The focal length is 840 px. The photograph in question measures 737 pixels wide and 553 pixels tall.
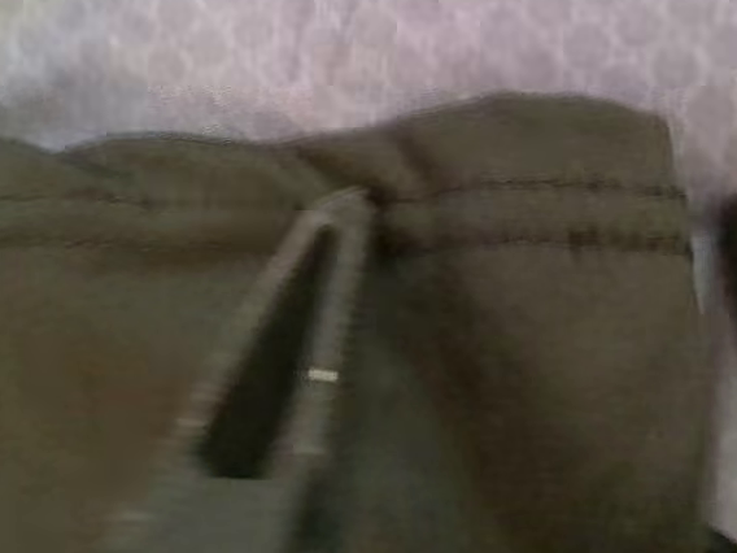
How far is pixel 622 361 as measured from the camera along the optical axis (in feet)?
0.273

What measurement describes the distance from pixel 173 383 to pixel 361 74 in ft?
0.189

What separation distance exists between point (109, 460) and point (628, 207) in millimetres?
70

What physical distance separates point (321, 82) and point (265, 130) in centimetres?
1.2

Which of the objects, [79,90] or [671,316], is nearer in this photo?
[671,316]

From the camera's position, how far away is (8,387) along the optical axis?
0.363ft

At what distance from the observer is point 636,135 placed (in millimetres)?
84

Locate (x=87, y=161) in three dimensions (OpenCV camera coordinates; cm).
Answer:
(-3.3, -1.4, 10.5)

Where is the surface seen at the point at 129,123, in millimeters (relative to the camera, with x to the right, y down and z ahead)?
(-40, -26, 146)

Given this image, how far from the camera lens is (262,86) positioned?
0.138m

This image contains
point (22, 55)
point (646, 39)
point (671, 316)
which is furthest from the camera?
point (22, 55)

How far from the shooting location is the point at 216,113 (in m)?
0.141

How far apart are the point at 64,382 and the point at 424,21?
0.072m

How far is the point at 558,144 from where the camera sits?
85 mm

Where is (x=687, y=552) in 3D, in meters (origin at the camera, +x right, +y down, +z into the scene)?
(0.033, 0.028, 0.083)

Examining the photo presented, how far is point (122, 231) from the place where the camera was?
0.103 metres

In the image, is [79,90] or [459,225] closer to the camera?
[459,225]

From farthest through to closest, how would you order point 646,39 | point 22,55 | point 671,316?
point 22,55 → point 646,39 → point 671,316

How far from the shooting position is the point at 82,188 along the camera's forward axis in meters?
0.103

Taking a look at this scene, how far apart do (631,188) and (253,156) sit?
0.044 metres

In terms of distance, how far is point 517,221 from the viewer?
8.6cm

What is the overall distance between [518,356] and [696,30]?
0.205 ft
